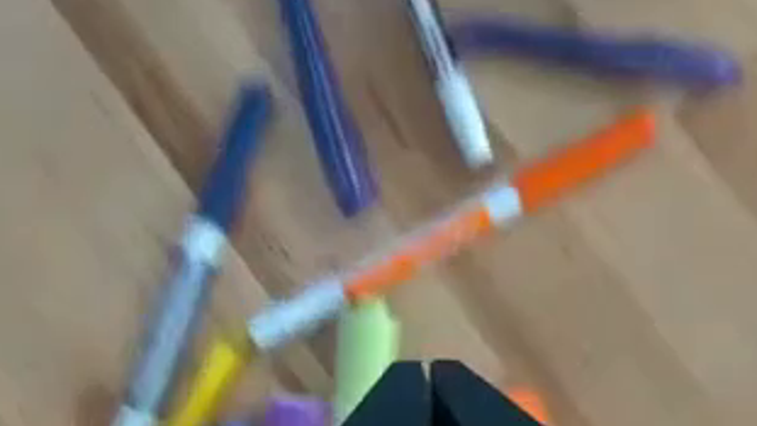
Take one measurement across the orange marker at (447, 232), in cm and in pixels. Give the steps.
Actual size ~ 13.6 cm
Opposite edges: (252, 338), (653, 122)
Size in pixels = sqrt((653 - 252)**2 + (338 - 122)**2) = 455 px
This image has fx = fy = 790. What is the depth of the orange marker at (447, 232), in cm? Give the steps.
Depth = focal length * actual size / size in pixels = 790 * 13.6 / 455 = 23.6 cm
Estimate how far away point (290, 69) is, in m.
0.25
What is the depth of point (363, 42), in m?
0.25
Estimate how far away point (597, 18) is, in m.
0.25
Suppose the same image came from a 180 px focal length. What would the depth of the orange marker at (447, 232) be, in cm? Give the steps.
Depth = focal length * actual size / size in pixels = 180 * 13.6 / 455 = 5.4 cm
